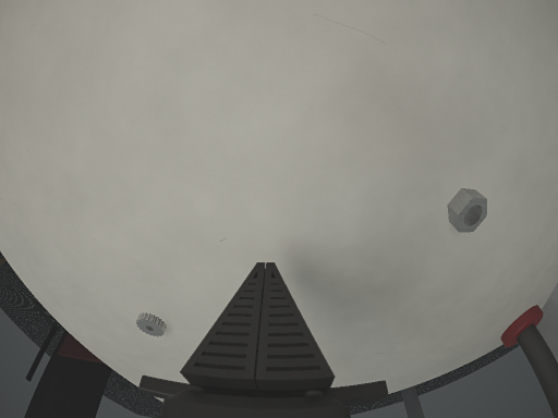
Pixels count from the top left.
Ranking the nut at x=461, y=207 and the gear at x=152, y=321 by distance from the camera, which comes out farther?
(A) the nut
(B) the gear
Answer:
B
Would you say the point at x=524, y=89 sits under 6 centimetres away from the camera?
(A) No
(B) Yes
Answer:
A
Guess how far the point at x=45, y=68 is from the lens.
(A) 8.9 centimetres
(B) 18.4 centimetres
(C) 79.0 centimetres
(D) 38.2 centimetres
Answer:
A
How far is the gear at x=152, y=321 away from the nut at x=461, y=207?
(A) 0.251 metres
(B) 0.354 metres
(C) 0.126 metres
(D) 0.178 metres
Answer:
A
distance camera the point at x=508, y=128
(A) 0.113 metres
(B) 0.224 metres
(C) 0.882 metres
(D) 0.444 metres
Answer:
A
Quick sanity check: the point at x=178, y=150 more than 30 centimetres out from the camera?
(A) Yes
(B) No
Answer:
B
